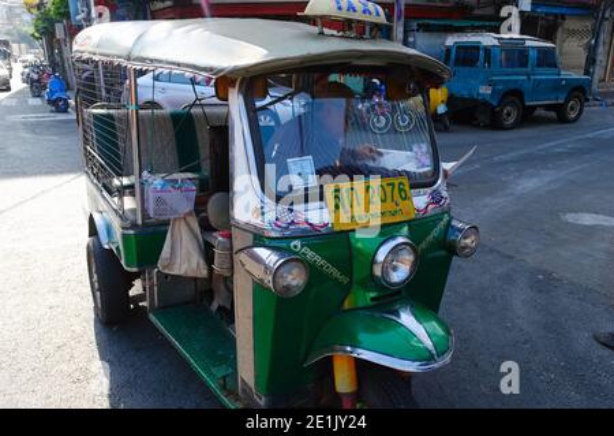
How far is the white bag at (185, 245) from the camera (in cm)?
319.5
